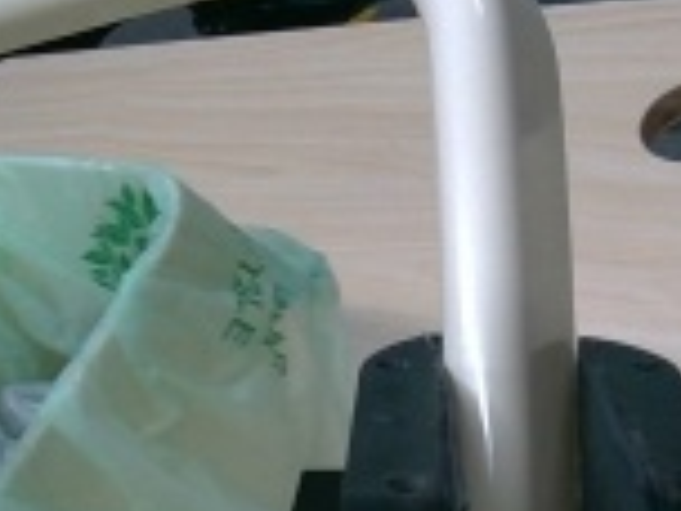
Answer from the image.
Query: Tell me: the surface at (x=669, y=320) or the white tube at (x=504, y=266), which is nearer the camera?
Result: The white tube at (x=504, y=266).
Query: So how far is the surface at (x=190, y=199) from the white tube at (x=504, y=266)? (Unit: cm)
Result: Roughly 17.2 cm.
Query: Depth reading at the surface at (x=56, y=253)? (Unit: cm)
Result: Roughly 31.0 cm.
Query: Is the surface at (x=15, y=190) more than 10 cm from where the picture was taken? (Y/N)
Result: Y.
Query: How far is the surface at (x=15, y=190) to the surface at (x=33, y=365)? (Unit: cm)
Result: Roughly 6.2 cm.
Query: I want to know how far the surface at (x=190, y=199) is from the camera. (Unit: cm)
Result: Roughly 25.1 cm.
